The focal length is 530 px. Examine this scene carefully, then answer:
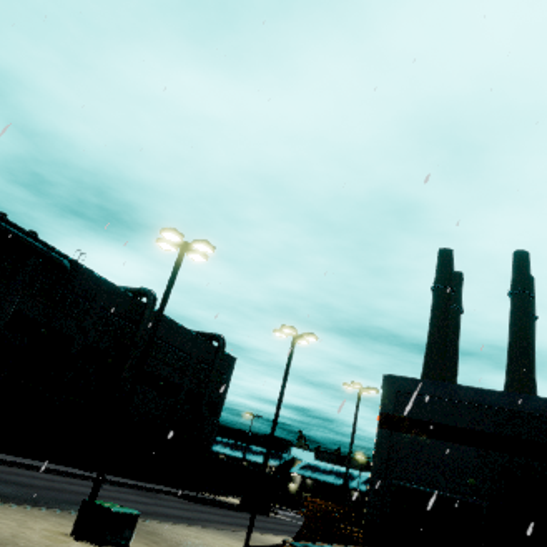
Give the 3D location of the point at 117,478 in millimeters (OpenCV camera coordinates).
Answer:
(-13662, 17244, 51813)

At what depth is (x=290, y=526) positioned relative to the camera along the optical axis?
5693 cm

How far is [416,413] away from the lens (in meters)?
36.2

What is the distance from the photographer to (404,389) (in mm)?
36856

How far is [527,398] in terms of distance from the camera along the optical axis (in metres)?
33.4

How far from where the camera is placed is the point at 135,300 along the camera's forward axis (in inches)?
2112

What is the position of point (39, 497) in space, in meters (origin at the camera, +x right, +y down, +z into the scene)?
(-10.70, 9.86, 27.22)

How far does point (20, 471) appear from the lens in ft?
121

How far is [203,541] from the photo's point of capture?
2583 centimetres

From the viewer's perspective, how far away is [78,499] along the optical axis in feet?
101

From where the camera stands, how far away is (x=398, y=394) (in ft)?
122
